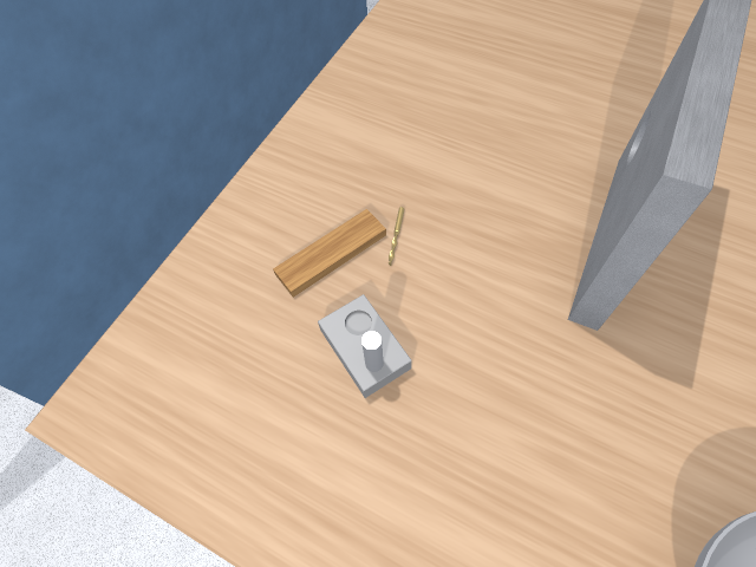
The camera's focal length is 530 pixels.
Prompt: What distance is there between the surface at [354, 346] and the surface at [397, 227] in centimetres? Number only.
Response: 11.3

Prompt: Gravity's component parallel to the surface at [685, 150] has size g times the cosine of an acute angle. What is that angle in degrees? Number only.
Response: 90

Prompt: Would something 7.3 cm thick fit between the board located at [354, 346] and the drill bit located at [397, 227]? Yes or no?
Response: no

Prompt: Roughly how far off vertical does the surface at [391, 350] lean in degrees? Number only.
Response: 90

